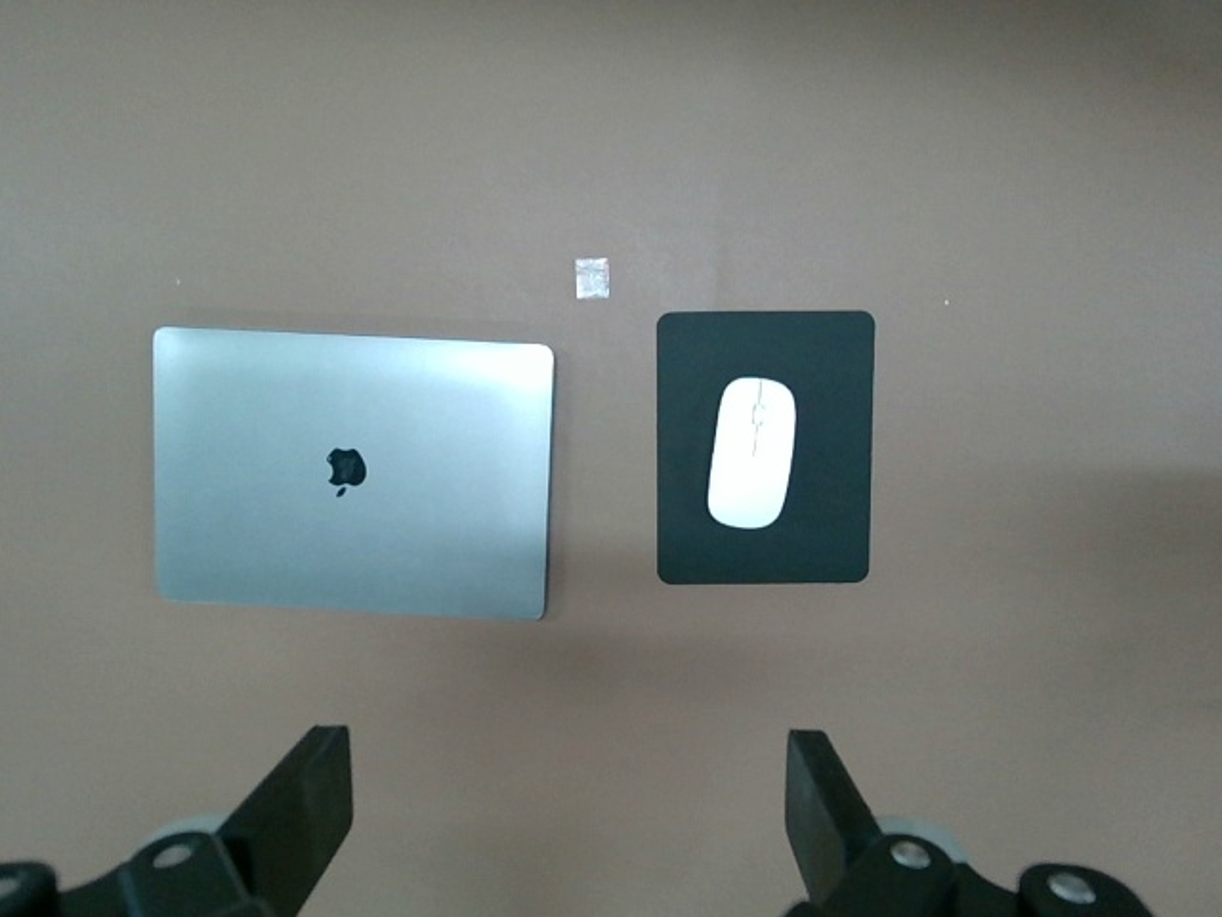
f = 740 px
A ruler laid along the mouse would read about 11.5 centimetres.
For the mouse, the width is 5.8 centimetres.
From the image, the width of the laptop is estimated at 21.0 centimetres.
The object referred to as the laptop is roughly 30.3 centimetres long.
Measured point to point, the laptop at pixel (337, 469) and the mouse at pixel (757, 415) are 32.1 centimetres apart.
